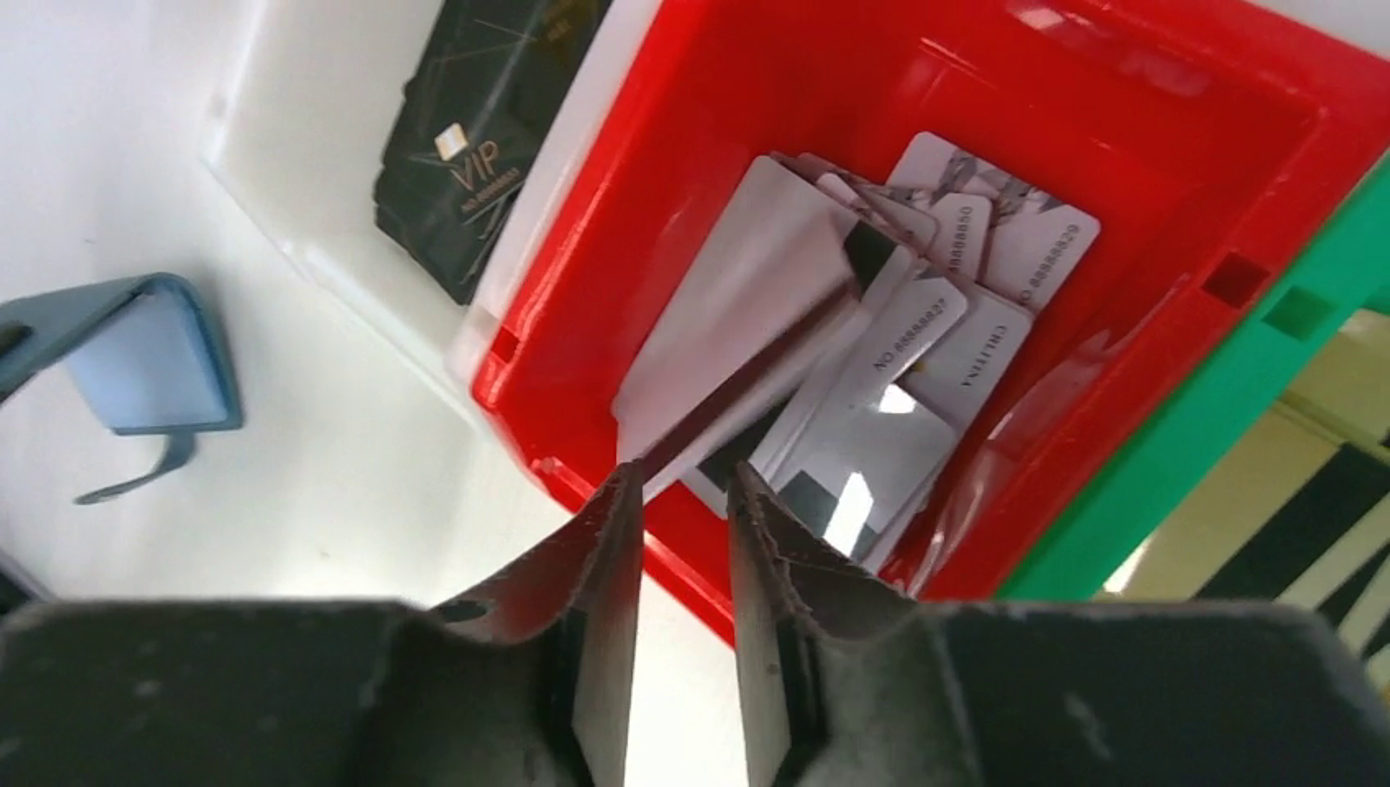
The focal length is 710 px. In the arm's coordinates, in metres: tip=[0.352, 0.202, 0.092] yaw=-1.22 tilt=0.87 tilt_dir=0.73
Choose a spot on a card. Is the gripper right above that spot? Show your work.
Card: pixel (1044, 230)
Spot straight below the gripper: (767, 435)
Gap right in the image ≈ 0.069 m
Gap up in the image ≈ 0.056 m
Image right, in the arm's axes = (cos(yaw), sin(yaw)) = (cos(-1.22), sin(-1.22)) = (0.344, -0.939)
Image up, in the arm's axes = (-sin(yaw), cos(yaw)) = (0.939, 0.344)
Move = gap right × image right + gap up × image up = 0.069 × (0.344, -0.939) + 0.056 × (0.939, 0.344) = (0.076, -0.046) m
Target = tip + move = (0.352, 0.202) + (0.076, -0.046) = (0.428, 0.156) m
Distance to move = √(0.076² + (-0.046)²) = 0.089 m
Lined up (within 0.02 m)? 0.089 ≥ 0.02, so no
